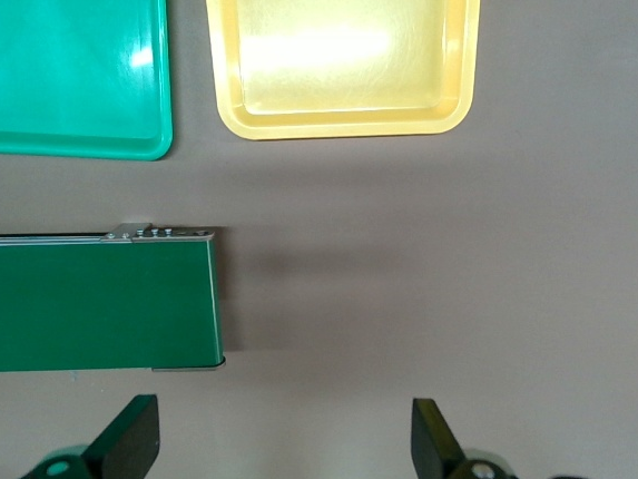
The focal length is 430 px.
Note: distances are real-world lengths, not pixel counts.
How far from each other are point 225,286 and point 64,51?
30.6 cm

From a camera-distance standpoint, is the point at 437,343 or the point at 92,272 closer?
the point at 92,272

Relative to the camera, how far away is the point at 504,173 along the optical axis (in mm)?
502

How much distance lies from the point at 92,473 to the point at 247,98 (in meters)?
0.415

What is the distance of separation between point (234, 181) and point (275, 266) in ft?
0.374

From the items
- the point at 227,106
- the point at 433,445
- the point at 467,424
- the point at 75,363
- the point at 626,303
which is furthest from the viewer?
the point at 467,424

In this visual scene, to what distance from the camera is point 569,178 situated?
507mm

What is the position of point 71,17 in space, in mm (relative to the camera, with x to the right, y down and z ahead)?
(-251, -225, 438)

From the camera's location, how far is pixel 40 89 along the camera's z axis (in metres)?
0.457

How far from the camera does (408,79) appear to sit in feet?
1.534

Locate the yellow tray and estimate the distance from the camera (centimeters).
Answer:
(343, 59), 45.9 centimeters

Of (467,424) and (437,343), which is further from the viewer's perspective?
(467,424)

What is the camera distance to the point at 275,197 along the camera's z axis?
1.644ft

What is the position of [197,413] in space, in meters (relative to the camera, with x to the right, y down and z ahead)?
(-0.169, 0.242, 0.588)

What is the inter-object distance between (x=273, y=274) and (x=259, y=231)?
0.188ft

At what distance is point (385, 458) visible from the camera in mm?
624

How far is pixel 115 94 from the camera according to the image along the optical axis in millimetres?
461

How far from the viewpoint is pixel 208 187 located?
19.49 inches
